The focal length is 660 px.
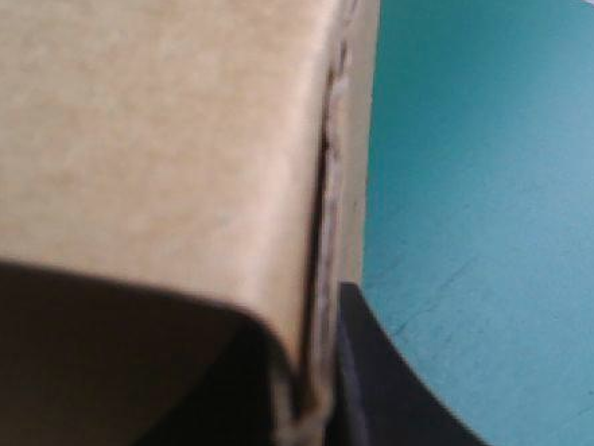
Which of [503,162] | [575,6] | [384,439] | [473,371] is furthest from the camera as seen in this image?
[575,6]

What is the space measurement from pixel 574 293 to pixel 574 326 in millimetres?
20

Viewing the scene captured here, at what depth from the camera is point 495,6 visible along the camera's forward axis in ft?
1.64

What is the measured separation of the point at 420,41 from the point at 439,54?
0.02m

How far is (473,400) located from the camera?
0.999ft

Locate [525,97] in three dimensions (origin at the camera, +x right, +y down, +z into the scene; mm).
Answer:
(151, -83, 435)

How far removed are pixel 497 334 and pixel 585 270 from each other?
0.07 meters

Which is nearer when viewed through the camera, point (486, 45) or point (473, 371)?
point (473, 371)

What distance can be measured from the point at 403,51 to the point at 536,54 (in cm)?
9.8

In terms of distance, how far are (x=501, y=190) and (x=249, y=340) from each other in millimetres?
314

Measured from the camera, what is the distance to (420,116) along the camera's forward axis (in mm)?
414

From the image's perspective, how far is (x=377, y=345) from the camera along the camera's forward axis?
98 millimetres

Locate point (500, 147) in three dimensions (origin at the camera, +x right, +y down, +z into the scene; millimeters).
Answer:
(124, -46, 404)

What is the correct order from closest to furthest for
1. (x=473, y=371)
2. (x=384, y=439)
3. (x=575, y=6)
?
(x=384, y=439)
(x=473, y=371)
(x=575, y=6)

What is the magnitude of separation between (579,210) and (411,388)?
1.069 ft

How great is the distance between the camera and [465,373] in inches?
12.27

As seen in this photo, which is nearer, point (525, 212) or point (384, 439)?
point (384, 439)

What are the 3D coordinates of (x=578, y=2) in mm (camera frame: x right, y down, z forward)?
(222, -174, 513)

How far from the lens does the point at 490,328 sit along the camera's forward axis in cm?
32.7

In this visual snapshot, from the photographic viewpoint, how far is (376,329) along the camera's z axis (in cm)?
10.4

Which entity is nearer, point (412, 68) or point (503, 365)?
point (503, 365)

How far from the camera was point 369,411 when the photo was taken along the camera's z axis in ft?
0.27

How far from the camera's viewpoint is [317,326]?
100mm
